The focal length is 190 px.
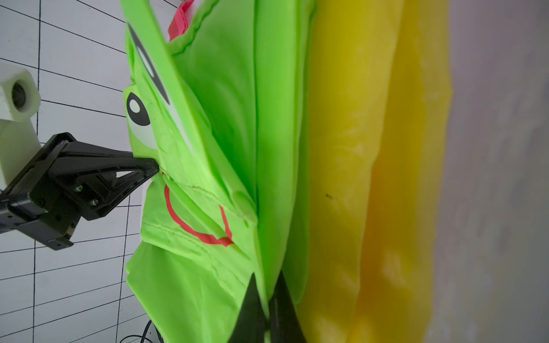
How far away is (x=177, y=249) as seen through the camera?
187 millimetres

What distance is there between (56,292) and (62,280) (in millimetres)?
29

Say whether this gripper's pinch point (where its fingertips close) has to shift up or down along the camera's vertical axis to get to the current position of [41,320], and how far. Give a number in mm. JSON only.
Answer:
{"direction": "down", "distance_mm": 290}

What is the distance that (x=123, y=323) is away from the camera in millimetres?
596

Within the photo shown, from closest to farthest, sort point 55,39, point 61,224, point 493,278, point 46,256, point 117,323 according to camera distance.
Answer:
point 493,278 < point 61,224 < point 55,39 < point 46,256 < point 117,323

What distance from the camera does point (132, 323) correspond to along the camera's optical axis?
61.5 cm

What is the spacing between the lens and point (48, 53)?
0.384 meters

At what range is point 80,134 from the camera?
0.440 metres

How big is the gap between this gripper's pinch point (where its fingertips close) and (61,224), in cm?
20.9

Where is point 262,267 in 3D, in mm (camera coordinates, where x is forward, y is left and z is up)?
(81, 3, -37)

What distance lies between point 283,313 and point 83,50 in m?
0.609

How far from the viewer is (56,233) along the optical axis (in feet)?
0.569

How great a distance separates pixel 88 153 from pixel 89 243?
1.540ft

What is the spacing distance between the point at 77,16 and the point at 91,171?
438 millimetres

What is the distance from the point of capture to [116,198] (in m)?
0.203

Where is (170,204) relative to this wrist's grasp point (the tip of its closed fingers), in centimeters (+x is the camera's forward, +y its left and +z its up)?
(10.2, 10.2, 2.0)

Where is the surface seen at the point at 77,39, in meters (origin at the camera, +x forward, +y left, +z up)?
(0.405, 0.405, 0.262)

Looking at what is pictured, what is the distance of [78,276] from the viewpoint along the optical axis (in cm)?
49.7

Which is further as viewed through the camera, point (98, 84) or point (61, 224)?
point (98, 84)

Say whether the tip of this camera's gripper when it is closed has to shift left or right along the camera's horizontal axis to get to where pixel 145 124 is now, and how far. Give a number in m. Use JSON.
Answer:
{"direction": "left", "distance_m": 0.116}

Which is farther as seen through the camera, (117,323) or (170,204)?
(117,323)

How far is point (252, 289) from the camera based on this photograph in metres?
0.078

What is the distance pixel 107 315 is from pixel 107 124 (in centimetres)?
51.9

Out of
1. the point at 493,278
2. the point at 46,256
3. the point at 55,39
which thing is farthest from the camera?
the point at 46,256

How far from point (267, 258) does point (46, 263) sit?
66.3 centimetres

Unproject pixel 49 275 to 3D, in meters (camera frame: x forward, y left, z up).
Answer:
(0.460, 0.528, -0.232)

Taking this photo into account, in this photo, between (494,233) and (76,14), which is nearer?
(494,233)
